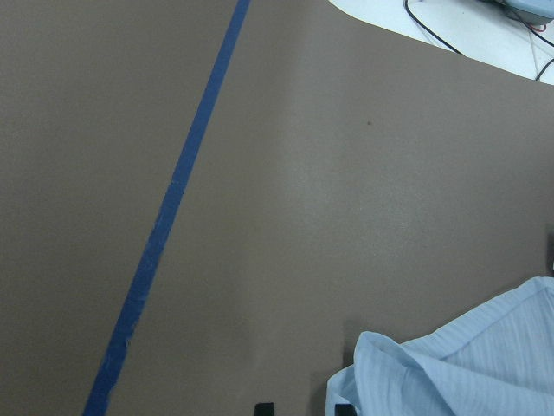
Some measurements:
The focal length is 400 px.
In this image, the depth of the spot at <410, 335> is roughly 241 millimetres.
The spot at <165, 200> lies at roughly 243 millimetres from the camera.
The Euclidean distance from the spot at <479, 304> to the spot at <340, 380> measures 111 millimetres.
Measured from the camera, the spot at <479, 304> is 262 millimetres away.
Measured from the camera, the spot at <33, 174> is 231 millimetres away.
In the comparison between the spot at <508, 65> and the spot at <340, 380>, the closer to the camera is the spot at <340, 380>.
